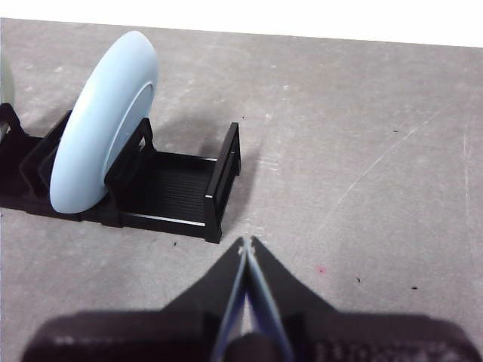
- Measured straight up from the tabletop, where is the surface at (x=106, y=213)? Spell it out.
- Two centimetres.
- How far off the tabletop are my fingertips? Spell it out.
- Twenty-one centimetres.
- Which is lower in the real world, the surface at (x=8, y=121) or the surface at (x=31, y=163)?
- The surface at (x=8, y=121).
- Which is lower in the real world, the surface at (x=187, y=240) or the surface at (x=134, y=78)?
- The surface at (x=187, y=240).
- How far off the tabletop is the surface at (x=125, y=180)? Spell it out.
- Three centimetres.
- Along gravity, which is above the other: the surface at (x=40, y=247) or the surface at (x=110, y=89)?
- The surface at (x=110, y=89).
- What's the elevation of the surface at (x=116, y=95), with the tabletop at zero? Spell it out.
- Seventeen centimetres.
